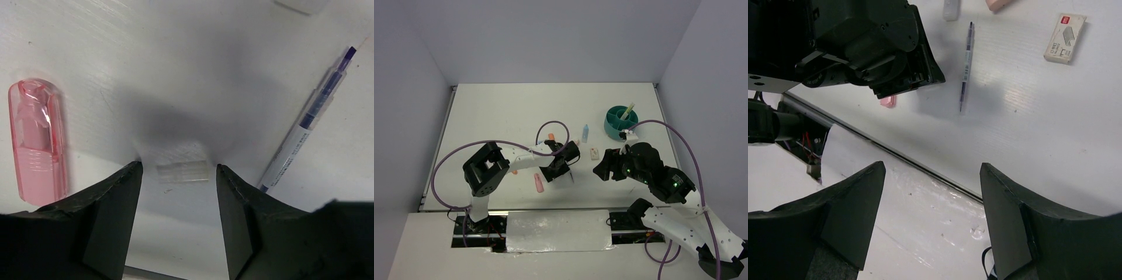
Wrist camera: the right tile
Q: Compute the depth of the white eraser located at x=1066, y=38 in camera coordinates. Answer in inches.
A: 11.0 in
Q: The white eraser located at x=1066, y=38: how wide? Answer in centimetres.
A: 3.0 cm
